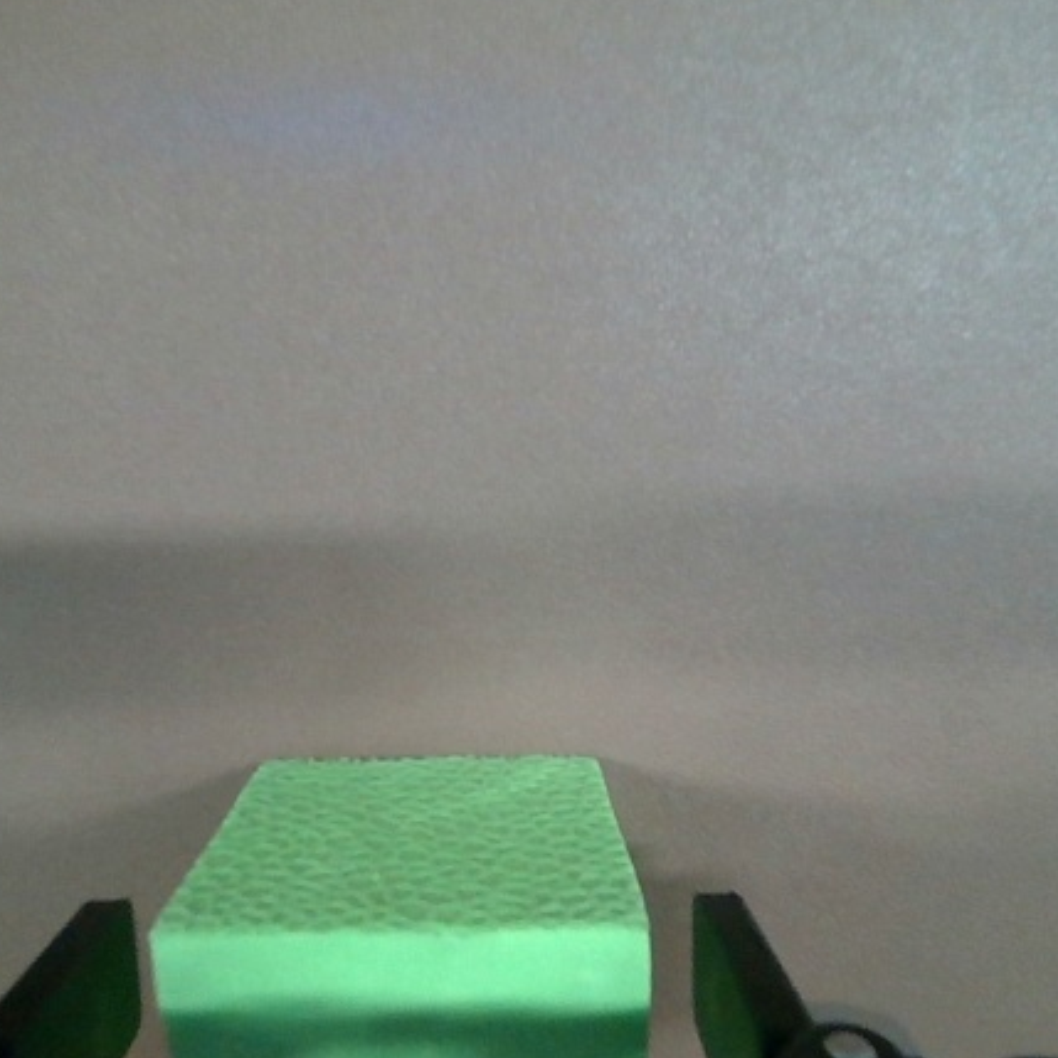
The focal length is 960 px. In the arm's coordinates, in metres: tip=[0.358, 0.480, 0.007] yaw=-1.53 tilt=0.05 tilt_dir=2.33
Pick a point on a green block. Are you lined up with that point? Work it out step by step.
Green block: pixel (398, 940)
Going straight down, the gripper lands at: (418, 909)
Gap right in the image ≈ 0.003 m
Gap up in the image ≈ 0.022 m, ignoring height (the point only appears below the landing spot because of the viewpoint)
Image right, in the arm's axes = (cos(yaw), sin(yaw)) = (cos(-1.53), sin(-1.53)) = (0.041, -0.999)
Image up, in the arm's axes = (-sin(yaw), cos(yaw)) = (0.999, 0.041)
Move = gap right × image right + gap up × image up = 0.003 × (0.041, -0.999) + 0.022 × (0.999, 0.041) = (0.022, -0.002) m
Goal = tip + move = (0.358, 0.480) + (0.022, -0.002) = (0.380, 0.478) m
Length of the move = √(0.022² + (-0.002)²) = 0.022 m
Lined up (within 0.02 m)? 0.022 ≥ 0.02, so no
